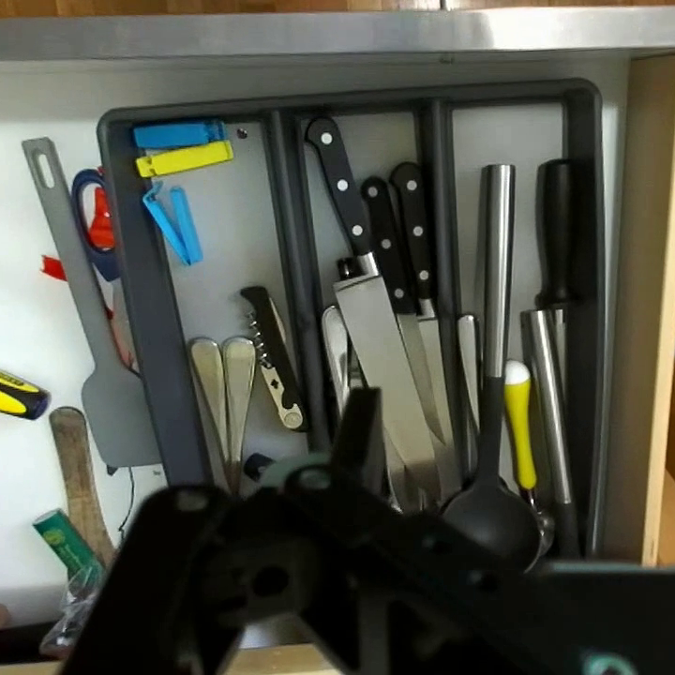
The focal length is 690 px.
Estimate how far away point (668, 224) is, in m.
0.448
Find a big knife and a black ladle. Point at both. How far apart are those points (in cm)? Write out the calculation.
Big knife: at (364, 303), depth ≈ 52.0 cm
Black ladle: at (488, 512), depth ≈ 58.2 cm
Difference across the image ≈ 20.0 cm
Depth difference = 58.2 - 52.0 = 6.2 cm
Total distance = √(difference across the image² + depth difference²) = √(20.0² + 6.2²) = 20.9 cm
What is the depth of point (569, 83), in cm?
45.8
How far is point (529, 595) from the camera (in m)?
0.082
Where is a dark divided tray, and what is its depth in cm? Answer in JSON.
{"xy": [284, 115], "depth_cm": 46.2}
